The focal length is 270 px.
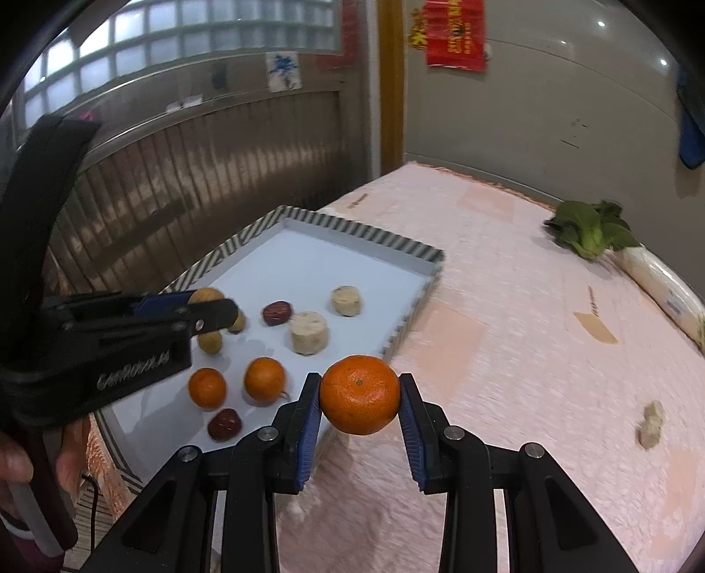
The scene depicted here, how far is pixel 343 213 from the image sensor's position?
0.394 meters

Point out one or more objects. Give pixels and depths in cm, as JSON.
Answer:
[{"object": "mandarin", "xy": [360, 394], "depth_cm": 10.2}]

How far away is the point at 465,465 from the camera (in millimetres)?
61

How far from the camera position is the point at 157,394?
192 millimetres

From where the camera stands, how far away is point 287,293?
0.271 m

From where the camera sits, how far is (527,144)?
48.3 centimetres

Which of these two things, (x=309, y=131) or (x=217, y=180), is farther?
(x=309, y=131)

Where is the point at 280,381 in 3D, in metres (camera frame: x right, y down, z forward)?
(-0.051, 0.048, 0.182)

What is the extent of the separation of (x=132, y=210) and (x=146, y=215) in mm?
27

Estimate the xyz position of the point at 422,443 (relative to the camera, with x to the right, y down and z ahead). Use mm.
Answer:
(21, 40, 75)

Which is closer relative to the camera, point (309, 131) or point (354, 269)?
point (354, 269)

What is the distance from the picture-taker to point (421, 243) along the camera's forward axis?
262mm

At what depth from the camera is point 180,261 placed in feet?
1.231

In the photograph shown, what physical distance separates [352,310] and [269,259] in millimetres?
138

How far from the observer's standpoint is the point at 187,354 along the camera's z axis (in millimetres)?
93

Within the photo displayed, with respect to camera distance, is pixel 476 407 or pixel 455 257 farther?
pixel 455 257

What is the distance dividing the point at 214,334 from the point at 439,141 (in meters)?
0.747

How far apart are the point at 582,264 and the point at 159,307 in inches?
20.22
